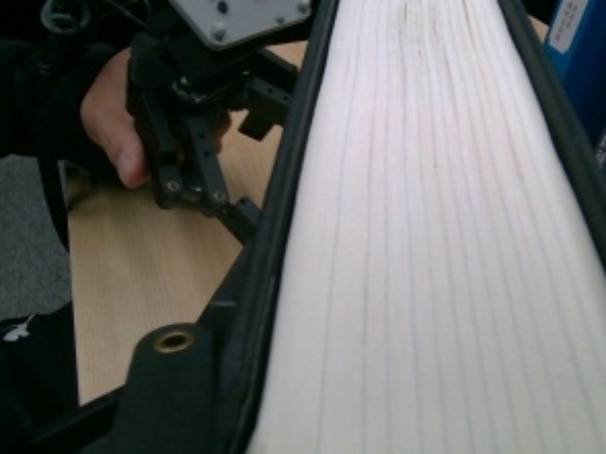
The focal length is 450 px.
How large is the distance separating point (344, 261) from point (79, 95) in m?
0.26

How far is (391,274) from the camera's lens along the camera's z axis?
0.07 meters

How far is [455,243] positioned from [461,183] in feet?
0.05

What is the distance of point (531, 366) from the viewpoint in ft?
0.20

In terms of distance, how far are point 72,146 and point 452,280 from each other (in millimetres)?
290

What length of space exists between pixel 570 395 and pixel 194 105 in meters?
0.21

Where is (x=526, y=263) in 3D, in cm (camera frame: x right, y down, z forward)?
(3.7, 0.6, 7.0)

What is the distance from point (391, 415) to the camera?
0.194 feet

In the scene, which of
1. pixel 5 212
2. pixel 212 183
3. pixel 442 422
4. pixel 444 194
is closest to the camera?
pixel 442 422

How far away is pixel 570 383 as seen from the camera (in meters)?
0.06

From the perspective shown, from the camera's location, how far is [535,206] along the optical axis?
7.6 cm

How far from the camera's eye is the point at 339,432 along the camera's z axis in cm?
5.9

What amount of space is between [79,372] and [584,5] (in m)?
0.35

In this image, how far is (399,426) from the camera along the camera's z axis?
5.8cm

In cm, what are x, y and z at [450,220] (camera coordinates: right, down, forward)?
(2.7, -0.1, 7.8)

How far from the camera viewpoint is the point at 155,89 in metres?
0.23

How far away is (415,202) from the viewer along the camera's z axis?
81 millimetres

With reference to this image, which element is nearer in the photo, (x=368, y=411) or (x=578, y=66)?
(x=368, y=411)

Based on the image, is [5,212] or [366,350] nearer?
[366,350]

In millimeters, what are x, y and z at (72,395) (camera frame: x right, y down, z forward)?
(-151, 112, 314)

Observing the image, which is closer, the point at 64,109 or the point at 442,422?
the point at 442,422

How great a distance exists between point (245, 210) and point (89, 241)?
0.15 m

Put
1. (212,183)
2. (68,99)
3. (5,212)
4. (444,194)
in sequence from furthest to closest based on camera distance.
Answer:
(5,212)
(68,99)
(212,183)
(444,194)
